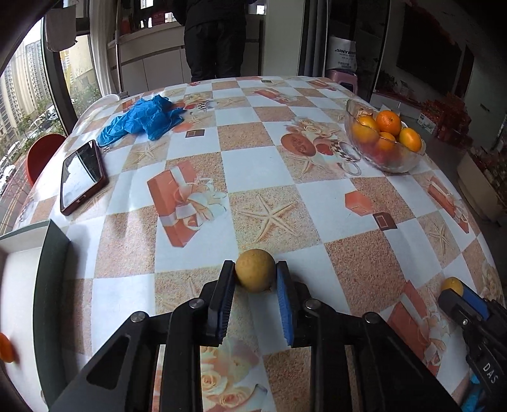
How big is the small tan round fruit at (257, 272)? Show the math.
Real size ≈ 2.6 cm
Edge pixels: (249, 249), (263, 290)
Size in pixels = √((263 − 249)² + (290 − 249)²) = 43 px
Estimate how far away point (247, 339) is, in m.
0.102
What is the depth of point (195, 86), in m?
0.389
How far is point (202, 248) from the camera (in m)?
0.139
